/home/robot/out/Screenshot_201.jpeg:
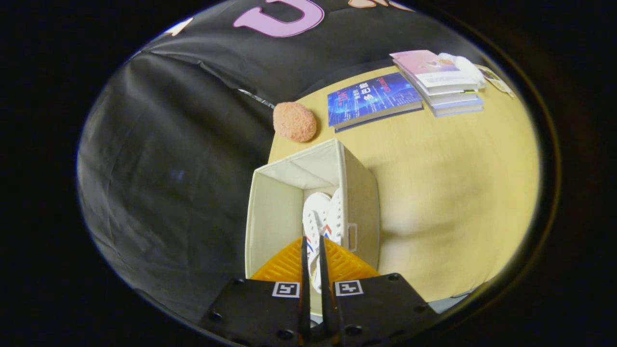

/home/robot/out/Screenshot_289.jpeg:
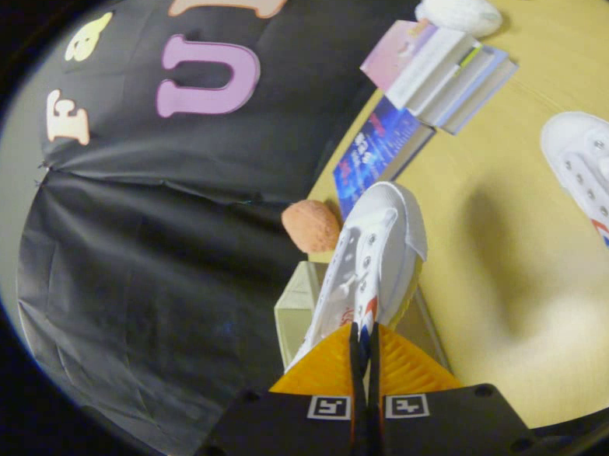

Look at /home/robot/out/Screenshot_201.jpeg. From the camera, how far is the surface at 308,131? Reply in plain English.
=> The surface at 308,131 sits about 44.9 centimeters away.
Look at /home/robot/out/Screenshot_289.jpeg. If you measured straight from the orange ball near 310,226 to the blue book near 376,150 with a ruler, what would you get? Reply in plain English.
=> Estimated: 24.4 centimeters.
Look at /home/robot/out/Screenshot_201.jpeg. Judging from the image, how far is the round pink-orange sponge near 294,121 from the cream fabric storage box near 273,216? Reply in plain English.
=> 31.8 centimeters
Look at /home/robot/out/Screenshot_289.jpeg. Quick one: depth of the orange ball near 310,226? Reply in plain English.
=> The camera is 58.2 centimeters from the orange ball near 310,226.
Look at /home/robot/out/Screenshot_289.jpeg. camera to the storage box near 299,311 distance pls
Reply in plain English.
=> Estimated at 44.9 centimeters.
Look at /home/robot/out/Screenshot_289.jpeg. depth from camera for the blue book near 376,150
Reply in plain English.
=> Close to 43.9 centimeters.
